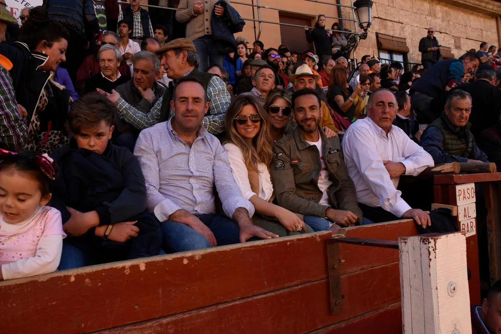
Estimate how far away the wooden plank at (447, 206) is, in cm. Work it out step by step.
Edge pixels: (431, 206), (457, 211)
Physical span ≈ 20.3 cm
Apparent span = √((457 − 431)² + (211 − 206)²) = 26 px
Focal length ≈ 430 px
Depth = focal length × physical span ÷ apparent span = 430 × 20.3 ÷ 26 = 335.7 cm
